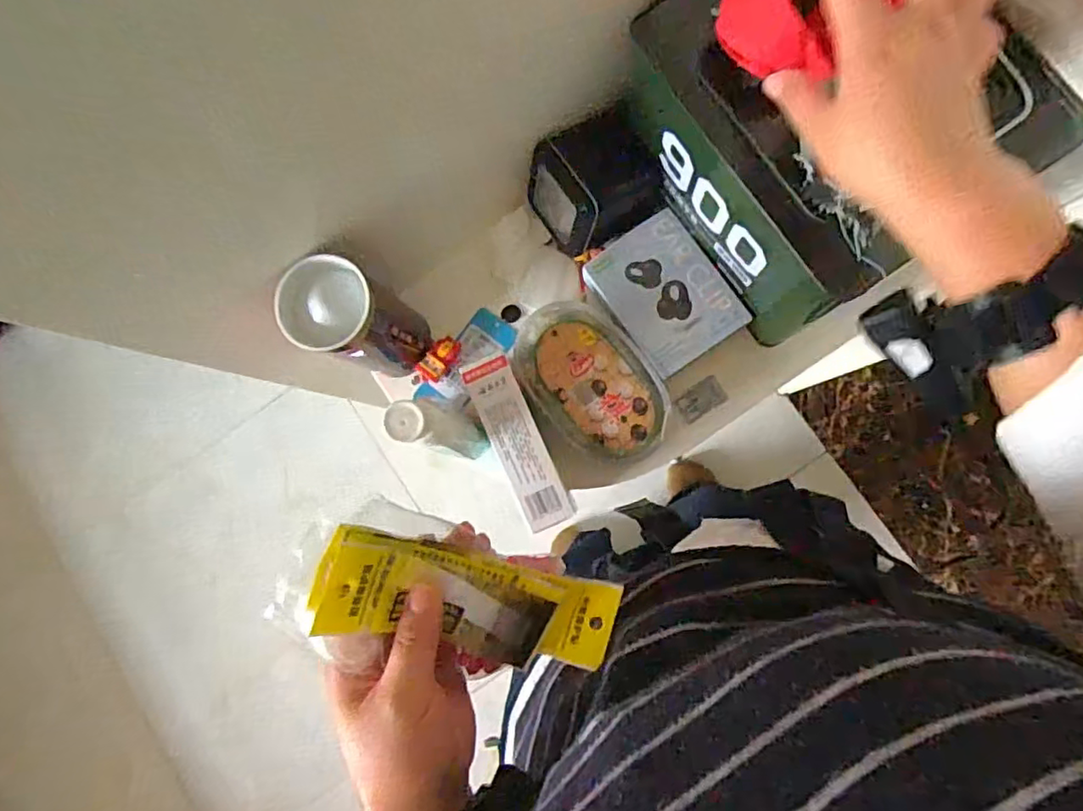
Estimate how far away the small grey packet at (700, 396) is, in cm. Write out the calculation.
Edges: (678, 414), (721, 385)
Physical span ≈ 4.6 cm
Span in the image = √((721 − 678)² + (414 − 385)²) = 52 px
Focal length ≈ 620 px
Depth = focal length × physical span / span in the image = 620 × 4.6 / 52 = 54.8 cm
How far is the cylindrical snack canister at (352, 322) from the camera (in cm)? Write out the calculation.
Edges: (280, 276), (414, 371)
Physical span ≈ 13.2 cm
Span in the image = √((414 − 280)² + (371 − 276)²) = 164 px
Depth = focal length × physical span / span in the image = 620 × 13.2 / 164 = 49.9 cm
